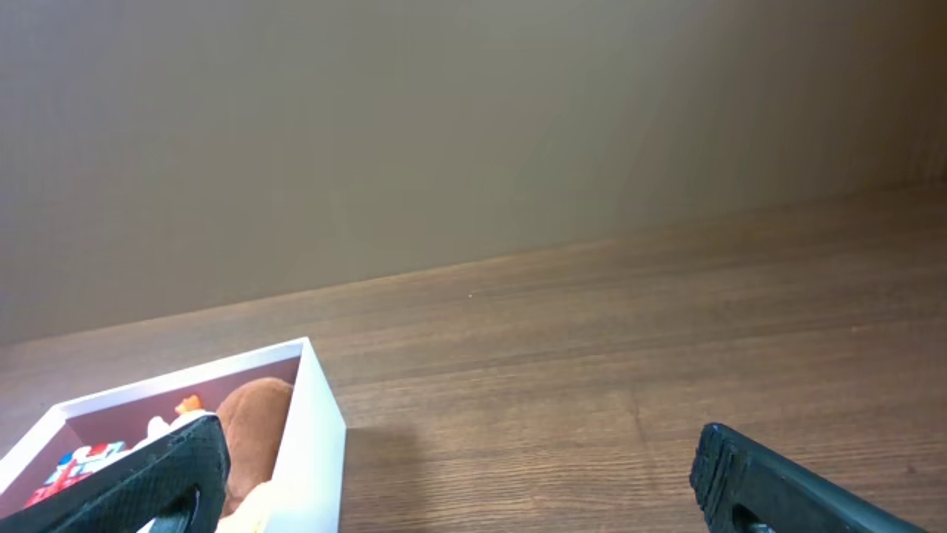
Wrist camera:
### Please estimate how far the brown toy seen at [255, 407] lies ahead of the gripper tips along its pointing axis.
The along-axis distance from the fingertips to the brown toy seen at [255, 407] works out to 16.6 cm.

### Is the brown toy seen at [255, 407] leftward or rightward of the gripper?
For alignment with the brown toy seen at [255, 407], the direction of travel is left.

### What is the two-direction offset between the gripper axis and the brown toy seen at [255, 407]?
To center the brown toy seen at [255, 407] on the tool axis, the gripper moves 13.7 cm to the left and 13.7 cm down.

